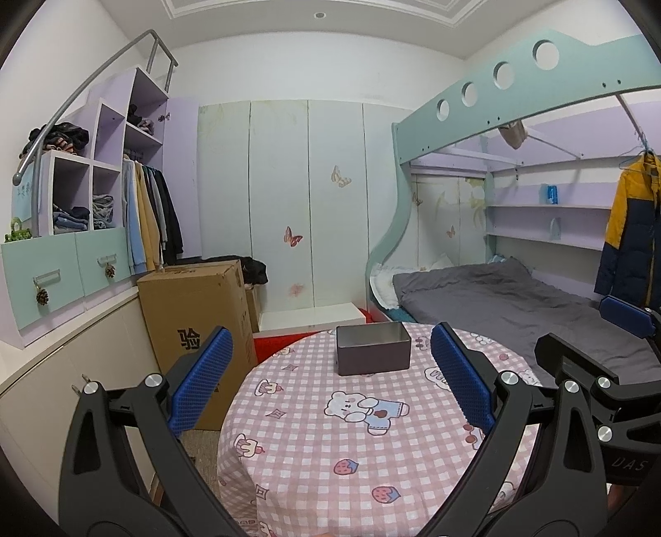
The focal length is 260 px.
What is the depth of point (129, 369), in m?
0.68
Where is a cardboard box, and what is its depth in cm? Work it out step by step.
Pixel: (251, 291)
Endpoints: (251, 284), (258, 332)
Apparent size = sqrt((258 - 251)^2 + (332 - 284)^2) = 49 px
True size ≈ 27.0 cm
Depth = focal length * true size / apparent size = 260 * 27.0 / 49 = 143.3 cm
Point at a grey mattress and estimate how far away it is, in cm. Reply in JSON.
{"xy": [496, 300], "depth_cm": 115.6}
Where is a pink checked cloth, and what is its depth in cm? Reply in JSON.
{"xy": [320, 452], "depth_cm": 26.4}
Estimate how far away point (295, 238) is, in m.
1.65
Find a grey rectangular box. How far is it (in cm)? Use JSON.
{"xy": [372, 347], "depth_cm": 44.1}
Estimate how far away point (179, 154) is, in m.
1.34
